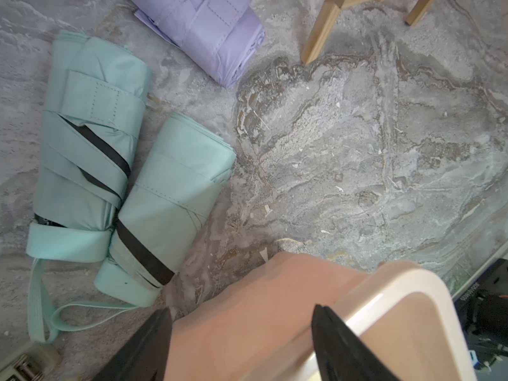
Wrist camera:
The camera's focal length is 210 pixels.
Measured along the approach axis, the fingertips are short of the lilac umbrella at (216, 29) by 16 cm.
Relative to the gripper, the lilac umbrella is on the left.
